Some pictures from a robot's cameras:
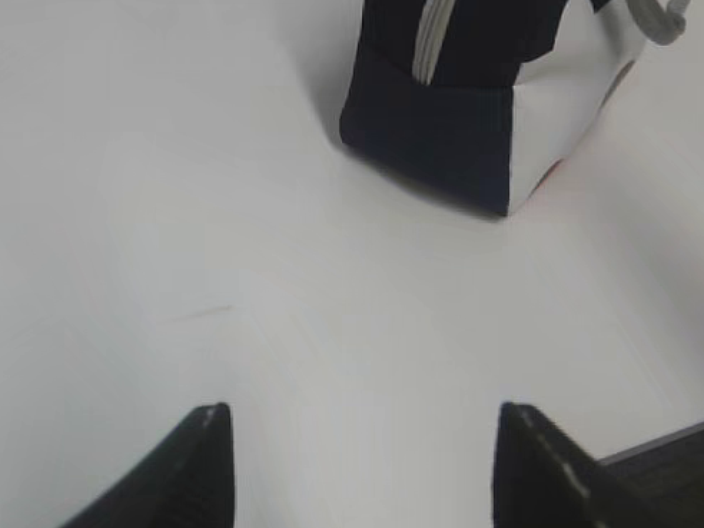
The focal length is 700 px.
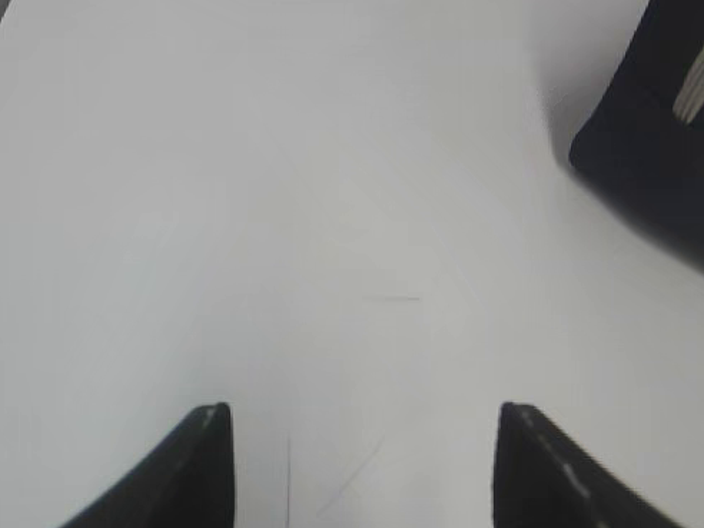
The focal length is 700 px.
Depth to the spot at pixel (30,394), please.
0.443 m
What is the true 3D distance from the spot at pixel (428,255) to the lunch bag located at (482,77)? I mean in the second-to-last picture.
0.142 m
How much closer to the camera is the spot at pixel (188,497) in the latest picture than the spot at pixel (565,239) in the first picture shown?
0.409 m
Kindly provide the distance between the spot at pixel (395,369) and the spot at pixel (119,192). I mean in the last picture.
0.259 m
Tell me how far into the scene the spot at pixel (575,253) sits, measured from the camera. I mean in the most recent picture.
0.483 m
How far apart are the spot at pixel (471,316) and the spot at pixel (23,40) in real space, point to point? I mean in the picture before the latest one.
0.475 m
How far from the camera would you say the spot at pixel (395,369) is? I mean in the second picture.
0.444 m
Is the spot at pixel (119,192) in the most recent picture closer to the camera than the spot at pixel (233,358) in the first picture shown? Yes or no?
no
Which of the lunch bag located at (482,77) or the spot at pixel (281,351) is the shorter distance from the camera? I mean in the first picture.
the lunch bag located at (482,77)
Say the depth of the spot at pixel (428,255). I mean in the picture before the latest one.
0.496 m
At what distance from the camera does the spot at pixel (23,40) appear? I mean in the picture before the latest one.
0.636 m
